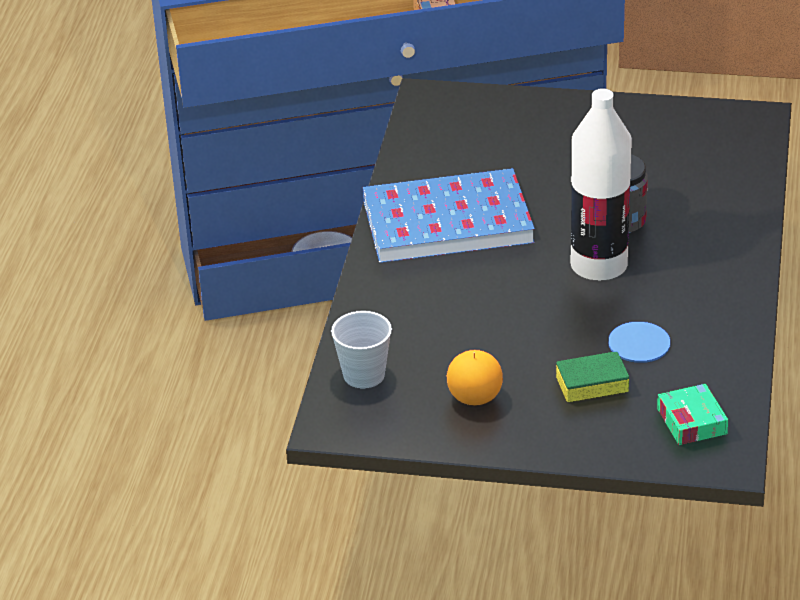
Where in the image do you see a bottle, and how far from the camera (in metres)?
(600, 192), 3.422 metres

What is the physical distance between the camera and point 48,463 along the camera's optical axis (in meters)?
4.535

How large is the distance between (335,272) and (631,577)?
1016 millimetres

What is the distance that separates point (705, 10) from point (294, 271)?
1291mm

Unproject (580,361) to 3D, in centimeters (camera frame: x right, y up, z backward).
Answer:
(26.2, -8.9, -332.7)

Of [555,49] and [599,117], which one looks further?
[555,49]

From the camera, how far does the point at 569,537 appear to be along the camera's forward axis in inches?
170.06

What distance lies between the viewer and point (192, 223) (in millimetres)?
4767

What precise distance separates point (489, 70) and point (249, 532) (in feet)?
3.541

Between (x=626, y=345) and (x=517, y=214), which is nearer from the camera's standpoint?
(x=626, y=345)

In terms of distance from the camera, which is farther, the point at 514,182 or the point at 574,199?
the point at 514,182

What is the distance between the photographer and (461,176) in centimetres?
370.7

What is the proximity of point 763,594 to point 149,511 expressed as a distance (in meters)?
1.176

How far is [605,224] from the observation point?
345.9 cm

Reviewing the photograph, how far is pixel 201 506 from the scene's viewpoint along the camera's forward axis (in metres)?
4.423

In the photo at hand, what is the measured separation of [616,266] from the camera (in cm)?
351.7

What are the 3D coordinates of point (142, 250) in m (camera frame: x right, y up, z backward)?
(-0.570, 0.110, -5.076)

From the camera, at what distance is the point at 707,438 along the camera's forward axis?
10.600ft

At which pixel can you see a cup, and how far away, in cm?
(362,347), 328.3 cm
